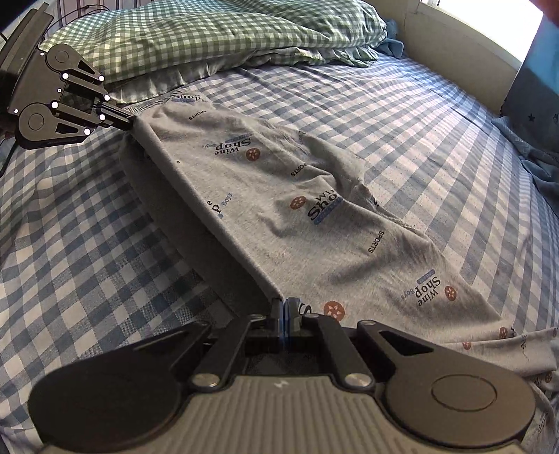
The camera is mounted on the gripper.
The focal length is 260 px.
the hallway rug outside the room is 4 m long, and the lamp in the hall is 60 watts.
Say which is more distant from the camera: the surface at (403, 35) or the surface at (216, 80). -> the surface at (403, 35)
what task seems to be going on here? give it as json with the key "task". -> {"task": "handling a printed grey garment on a bed, maybe to fold or spread it"}
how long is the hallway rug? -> the hallway rug is 4 m long.
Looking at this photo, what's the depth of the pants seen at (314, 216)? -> 24.5 cm
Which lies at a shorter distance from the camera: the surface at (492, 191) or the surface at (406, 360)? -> the surface at (406, 360)
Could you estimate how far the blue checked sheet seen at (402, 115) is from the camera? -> 44.4 cm
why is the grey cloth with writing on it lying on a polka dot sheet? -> the sheet under the grey cloth isn't polka dot, it's checked.
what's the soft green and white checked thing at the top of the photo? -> it looks like a pillow.
